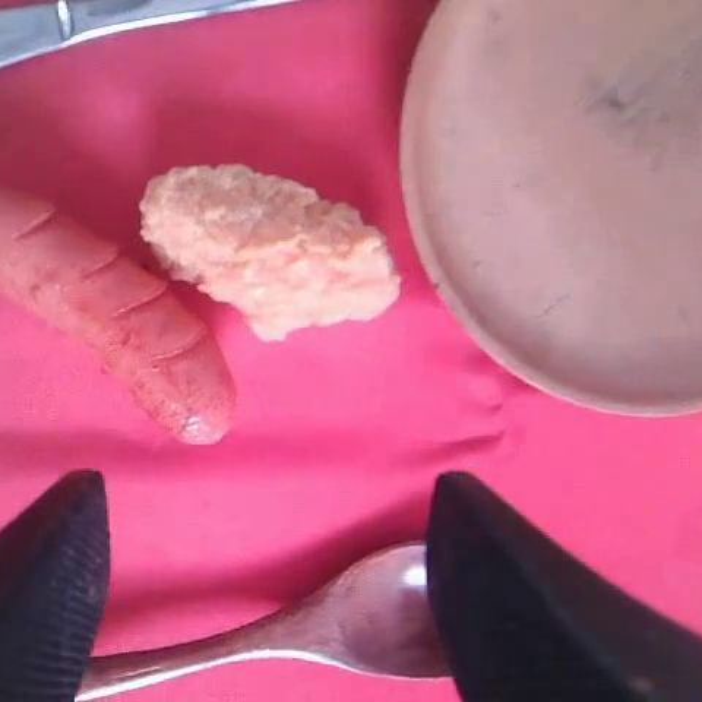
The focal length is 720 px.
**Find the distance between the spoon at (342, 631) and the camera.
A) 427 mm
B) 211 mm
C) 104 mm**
B

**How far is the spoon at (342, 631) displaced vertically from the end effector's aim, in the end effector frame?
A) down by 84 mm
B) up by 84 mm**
A

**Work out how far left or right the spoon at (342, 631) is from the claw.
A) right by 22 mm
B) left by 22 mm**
A

